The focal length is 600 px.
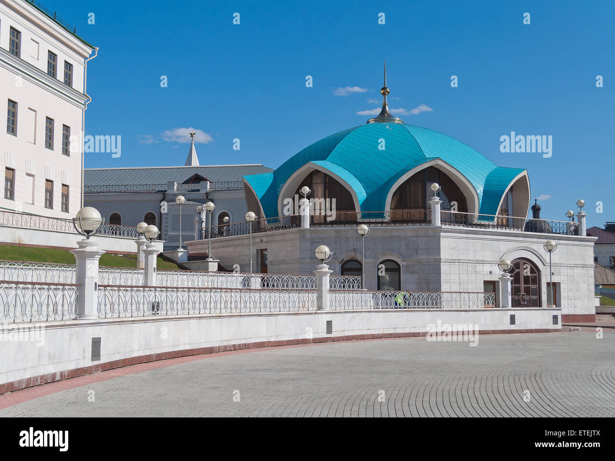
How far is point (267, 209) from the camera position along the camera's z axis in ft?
122

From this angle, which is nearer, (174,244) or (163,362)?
(163,362)

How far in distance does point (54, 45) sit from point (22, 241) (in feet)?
47.4

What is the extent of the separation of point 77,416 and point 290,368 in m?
5.66

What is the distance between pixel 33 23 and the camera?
32.3 meters

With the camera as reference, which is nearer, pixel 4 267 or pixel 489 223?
pixel 4 267

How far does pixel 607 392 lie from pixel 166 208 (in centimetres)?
4698

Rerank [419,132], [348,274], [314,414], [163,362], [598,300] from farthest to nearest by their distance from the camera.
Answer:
1. [598,300]
2. [419,132]
3. [348,274]
4. [163,362]
5. [314,414]

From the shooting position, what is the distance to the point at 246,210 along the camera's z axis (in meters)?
53.2

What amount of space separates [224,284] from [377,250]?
822cm

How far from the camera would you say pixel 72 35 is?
35.6m

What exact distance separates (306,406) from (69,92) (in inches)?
1268

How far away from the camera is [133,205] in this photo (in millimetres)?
55778

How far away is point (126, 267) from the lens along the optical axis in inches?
1010

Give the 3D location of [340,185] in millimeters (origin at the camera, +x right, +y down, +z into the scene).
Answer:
(1911, -2604, 34274)

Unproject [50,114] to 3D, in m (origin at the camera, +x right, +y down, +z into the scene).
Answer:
(-14.34, -6.47, 33.43)

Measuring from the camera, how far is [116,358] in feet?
42.0

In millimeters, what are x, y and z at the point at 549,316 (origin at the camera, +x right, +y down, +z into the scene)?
(10825, 3845, 26711)

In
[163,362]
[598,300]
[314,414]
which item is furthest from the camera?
[598,300]

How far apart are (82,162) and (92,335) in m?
26.8

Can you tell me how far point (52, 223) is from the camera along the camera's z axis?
28451 mm
